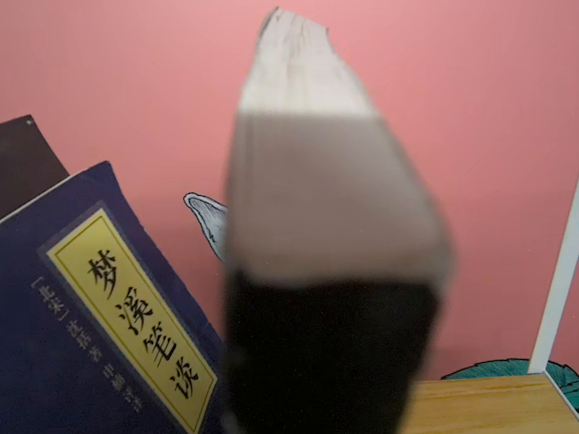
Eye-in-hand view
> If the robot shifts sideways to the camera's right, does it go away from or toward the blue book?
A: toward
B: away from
B: away from
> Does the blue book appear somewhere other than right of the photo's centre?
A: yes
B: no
A: yes
